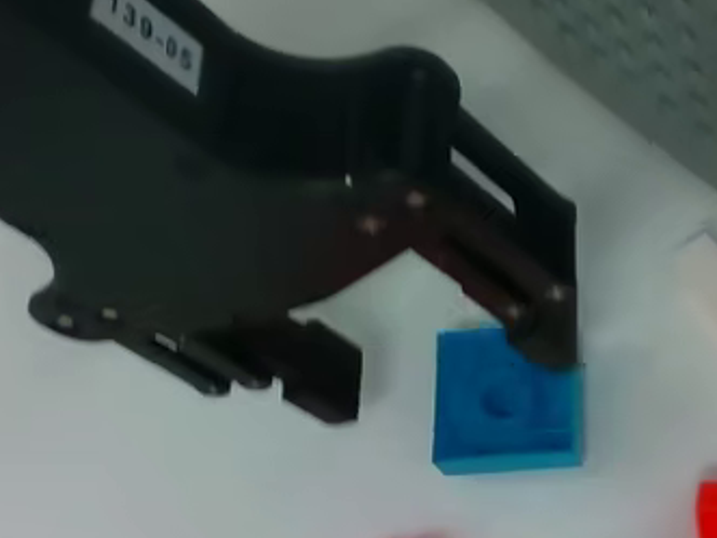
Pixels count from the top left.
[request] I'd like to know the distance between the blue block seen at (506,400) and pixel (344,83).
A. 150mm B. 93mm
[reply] B. 93mm
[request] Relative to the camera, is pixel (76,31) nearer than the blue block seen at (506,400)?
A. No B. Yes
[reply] B. Yes
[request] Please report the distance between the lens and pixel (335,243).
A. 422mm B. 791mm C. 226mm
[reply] C. 226mm
